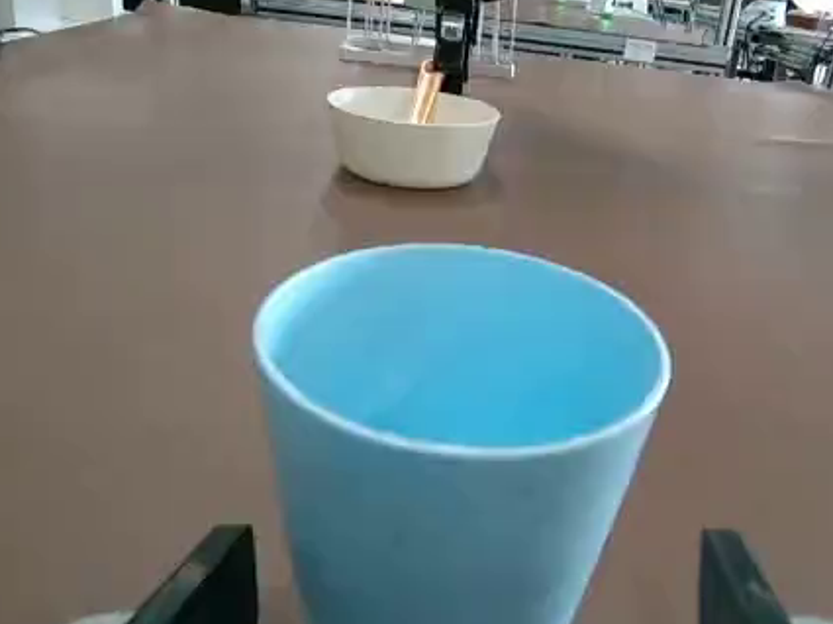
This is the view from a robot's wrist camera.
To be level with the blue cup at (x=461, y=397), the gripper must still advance 2.6 centimetres.
